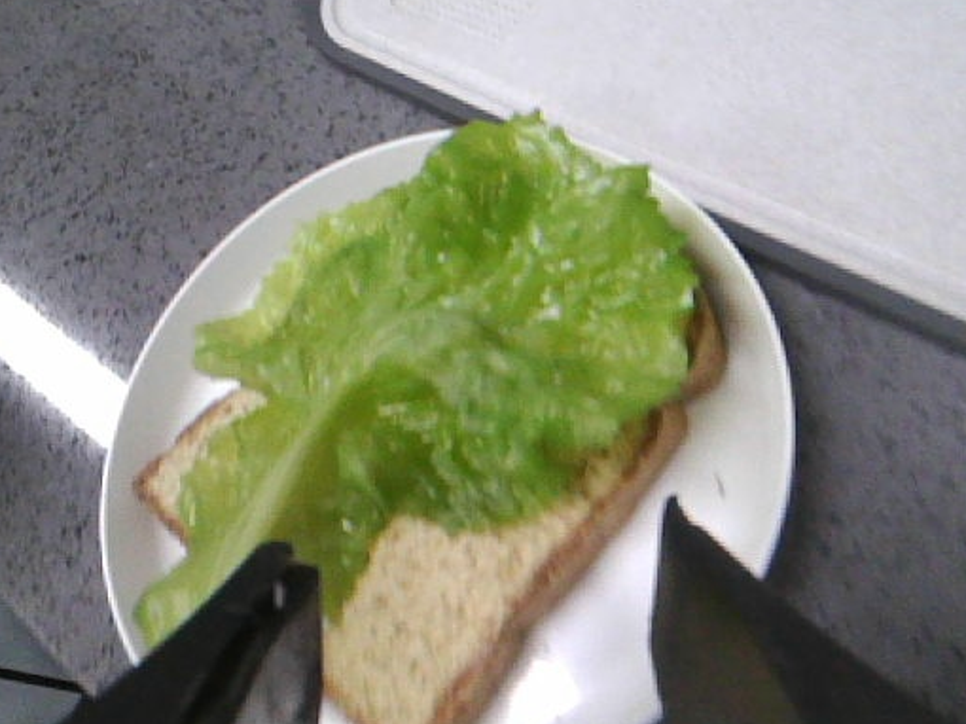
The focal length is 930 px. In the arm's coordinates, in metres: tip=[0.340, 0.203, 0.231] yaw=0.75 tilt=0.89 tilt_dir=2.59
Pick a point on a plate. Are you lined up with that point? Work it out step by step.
Plate: at (578, 696)
Where the gripper would land if lowered straight down: (630, 701)
Gap right in the picture ≈ -0.013 m
Gap up in the picture ≈ 0.002 m
Picture right, in the arm's axes = (cos(yaw), sin(yaw)) = (cos(0.75), sin(0.75)) = (0.732, 0.682)
Picture up, in the arm's axes = (-sin(yaw), cos(yaw)) = (-0.682, 0.732)
Move = gap right * picture right + gap up * picture up = -0.013 * (0.732, 0.682) + 0.002 * (-0.682, 0.732) = (-0.011, -0.007) m
Goal = tip + move = (0.340, 0.203) + (-0.011, -0.007) = (0.329, 0.196) m
Distance to move = sqrt((-0.011)^2 + (-0.007)^2) = 0.013 m
Lined up (within 0.02 m)? 0.013 < 0.02, so yes
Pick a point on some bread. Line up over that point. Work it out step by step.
Bread: at (440, 611)
Where the gripper would land if lowered straight down: (630, 701)
Gap right in the picture ≈ -0.041 m
Gap up in the picture ≈ 0.020 m
Picture right, in the arm's axes = (cos(yaw), sin(yaw)) = (cos(0.75), sin(0.75)) = (0.732, 0.682)
Picture up, in the arm's axes = (-sin(yaw), cos(yaw)) = (-0.682, 0.732)
Move = gap right * picture right + gap up * picture up = -0.041 * (0.732, 0.682) + 0.020 * (-0.682, 0.732) = (-0.044, -0.013) m
Goal = tip + move = (0.340, 0.203) + (-0.044, -0.013) = (0.296, 0.190) m
Distance to move = sqrt((-0.044)^2 + (-0.013)^2) = 0.046 m
Already lined up (within 0.02 m)? 0.046 >= 0.02, so no
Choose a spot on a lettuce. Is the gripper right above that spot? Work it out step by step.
Lettuce: at (461, 332)
Where the gripper would land if lowered straight down: (630, 701)
Gap right in the picture ≈ -0.025 m
Gap up in the picture ≈ 0.076 m
Picture right, in the arm's axes = (cos(yaw), sin(yaw)) = (cos(0.75), sin(0.75)) = (0.732, 0.682)
Picture up, in the arm's axes = (-sin(yaw), cos(yaw)) = (-0.682, 0.732)
Move = gap right * picture right + gap up * picture up = -0.025 * (0.732, 0.682) + 0.076 * (-0.682, 0.732) = (-0.070, 0.039) m
Goal = tip + move = (0.340, 0.203) + (-0.070, 0.039) = (0.270, 0.242) m
Distance to move = sqrt((-0.070)^2 + 0.039^2) = 0.080 m
Lined up (within 0.02 m)? 0.080 >= 0.02, so no
